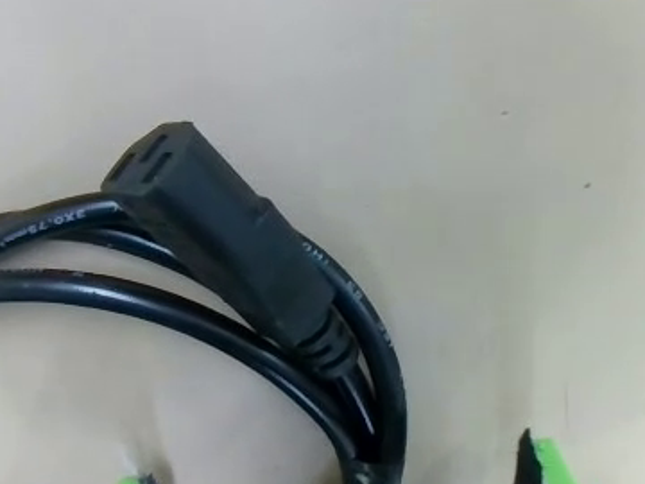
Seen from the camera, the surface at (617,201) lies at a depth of 14.0 centimeters.
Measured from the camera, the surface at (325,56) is 12.9 centimeters away.
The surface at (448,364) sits 14.8 centimeters from the camera.
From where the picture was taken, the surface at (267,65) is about 12.9 centimeters away.
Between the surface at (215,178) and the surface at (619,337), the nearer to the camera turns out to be the surface at (215,178).
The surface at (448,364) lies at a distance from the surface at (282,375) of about 4.3 centimeters.
